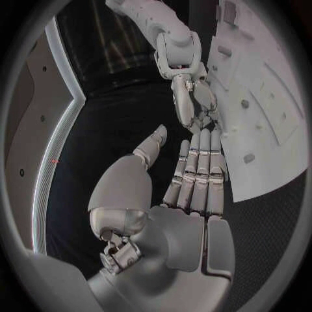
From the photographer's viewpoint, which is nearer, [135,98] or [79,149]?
[79,149]

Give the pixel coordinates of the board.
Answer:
(273,78)

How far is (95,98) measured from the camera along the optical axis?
1233mm

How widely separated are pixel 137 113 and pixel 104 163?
555 millimetres

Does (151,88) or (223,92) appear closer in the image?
(223,92)

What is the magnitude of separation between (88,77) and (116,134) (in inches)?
46.52

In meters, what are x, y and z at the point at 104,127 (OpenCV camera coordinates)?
(-0.620, -0.271, 0.900)

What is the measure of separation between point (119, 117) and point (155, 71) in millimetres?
776

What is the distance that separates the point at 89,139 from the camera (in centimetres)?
84.4

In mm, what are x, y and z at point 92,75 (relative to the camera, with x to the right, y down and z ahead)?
(-1084, -1078, 995)

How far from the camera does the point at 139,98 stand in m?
1.073

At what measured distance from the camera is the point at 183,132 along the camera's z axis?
0.801 metres

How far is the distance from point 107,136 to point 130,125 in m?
0.271

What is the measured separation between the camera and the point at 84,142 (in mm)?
835

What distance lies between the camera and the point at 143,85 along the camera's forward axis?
3.989ft

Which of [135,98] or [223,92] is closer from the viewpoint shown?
[223,92]

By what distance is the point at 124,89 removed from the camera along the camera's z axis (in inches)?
48.02

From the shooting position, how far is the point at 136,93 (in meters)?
1.131
